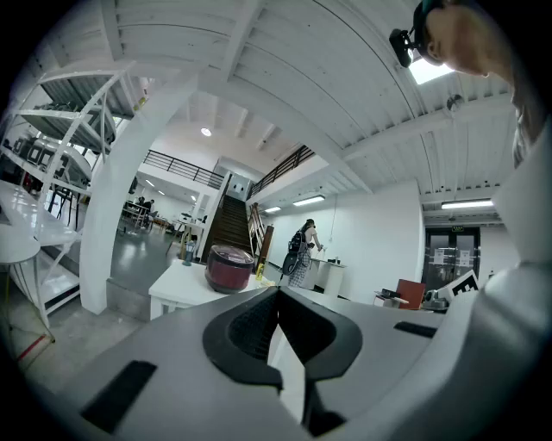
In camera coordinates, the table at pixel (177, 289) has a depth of forty-nine centimetres.
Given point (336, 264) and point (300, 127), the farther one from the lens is point (336, 264).
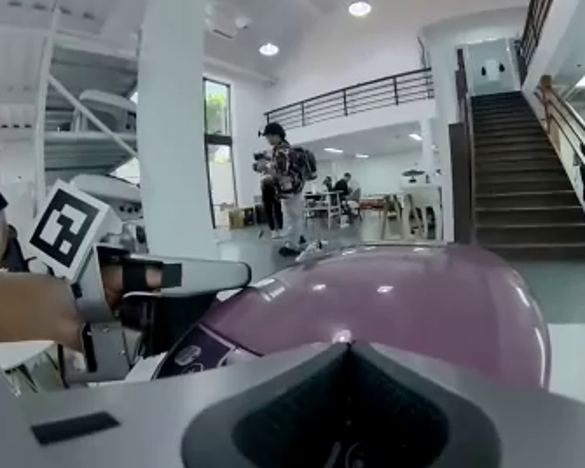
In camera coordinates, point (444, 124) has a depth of one hundred ninety-three centimetres.
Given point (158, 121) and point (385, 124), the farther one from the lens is point (385, 124).
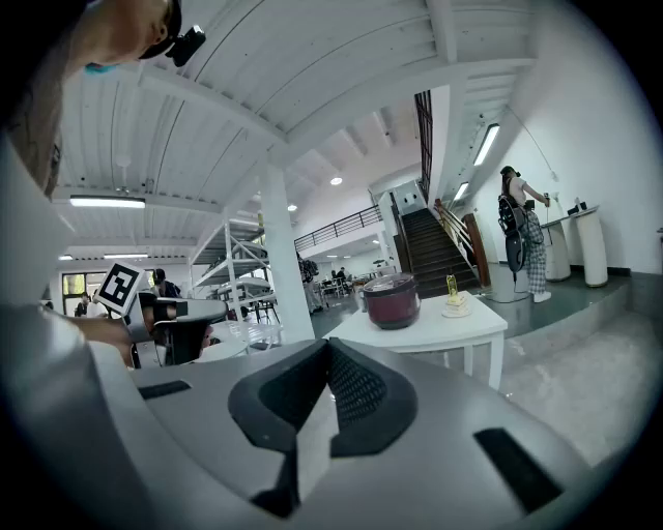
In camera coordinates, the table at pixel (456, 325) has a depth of forty-nine centimetres.
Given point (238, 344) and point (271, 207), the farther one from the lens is point (271, 207).
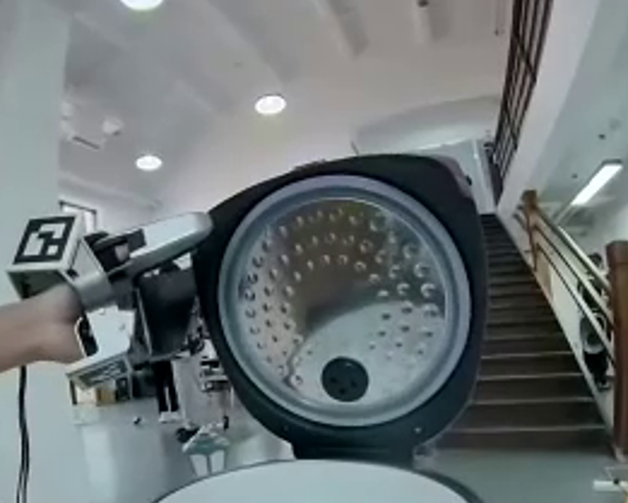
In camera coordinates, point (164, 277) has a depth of thirty-five centimetres.
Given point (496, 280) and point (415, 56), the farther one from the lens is point (415, 56).
